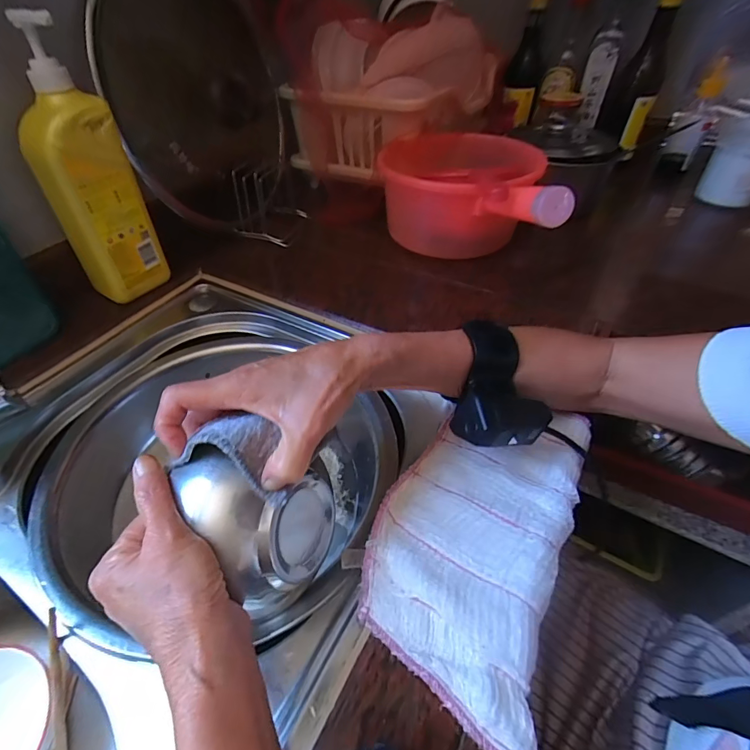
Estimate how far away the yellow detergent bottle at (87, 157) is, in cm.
45.1
